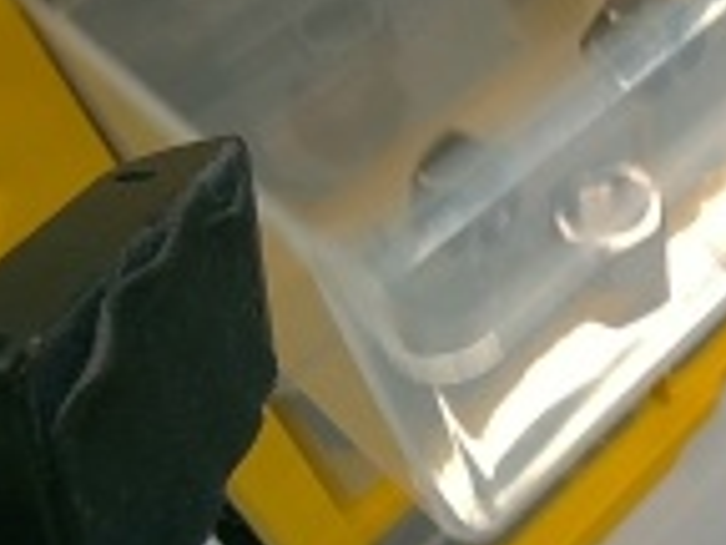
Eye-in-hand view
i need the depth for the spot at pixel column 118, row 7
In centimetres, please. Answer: 16.4 centimetres
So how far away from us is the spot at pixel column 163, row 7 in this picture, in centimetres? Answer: 16.8 centimetres
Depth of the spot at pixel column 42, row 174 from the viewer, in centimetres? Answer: 17.1 centimetres
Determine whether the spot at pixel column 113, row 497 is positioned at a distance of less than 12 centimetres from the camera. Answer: Yes
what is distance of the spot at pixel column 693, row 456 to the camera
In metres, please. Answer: 0.402 metres
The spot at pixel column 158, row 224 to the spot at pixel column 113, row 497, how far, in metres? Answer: 0.021 metres
